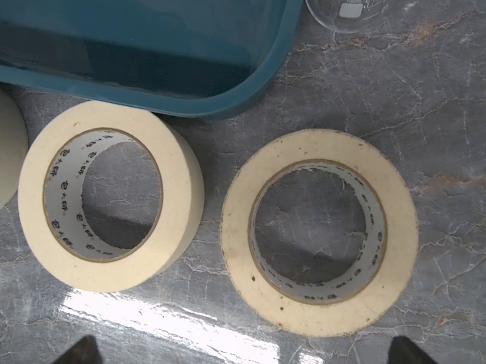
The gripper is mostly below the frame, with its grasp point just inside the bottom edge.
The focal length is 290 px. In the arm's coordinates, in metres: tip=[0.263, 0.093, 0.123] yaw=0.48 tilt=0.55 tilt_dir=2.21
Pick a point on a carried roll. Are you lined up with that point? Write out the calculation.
Carried roll: at (97, 267)
Going straight down, the gripper lands at: (254, 290)
Gap right in the image ~ -0.100 m
Gap up in the image ~ 0.009 m
Image right, in the arm's axes = (cos(yaw), sin(yaw)) = (cos(0.48), sin(0.48)) = (0.887, 0.462)
Image up, in the arm's axes = (-sin(yaw), cos(yaw)) = (-0.462, 0.887)
Move = gap right * image right + gap up * image up = -0.100 * (0.887, 0.462) + 0.009 * (-0.462, 0.887) = (-0.093, -0.038) m
New position = tip + move = (0.263, 0.093) + (-0.093, -0.038) = (0.170, 0.055) m
Length of the move = sqrt((-0.093)**2 + (-0.038)**2) = 0.100 m
Lined up (within 0.02 m)? 0.100 >= 0.02, so no
